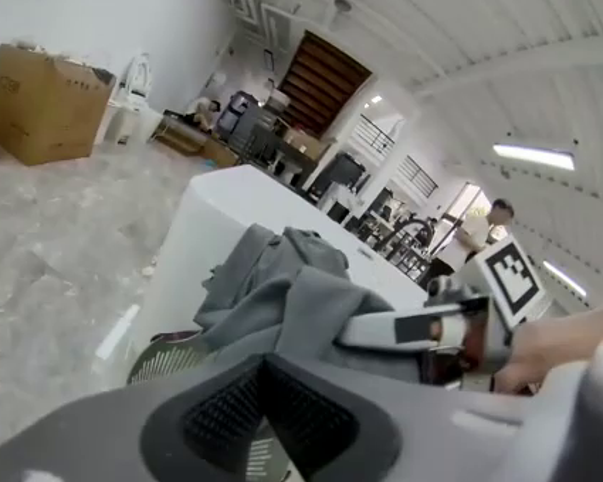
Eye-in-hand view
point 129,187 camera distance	110.3 centimeters
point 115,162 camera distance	122.2 centimeters
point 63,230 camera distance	54.7 centimeters
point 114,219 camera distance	81.0 centimeters
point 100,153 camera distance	115.8 centimeters
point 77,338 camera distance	36.2 centimeters
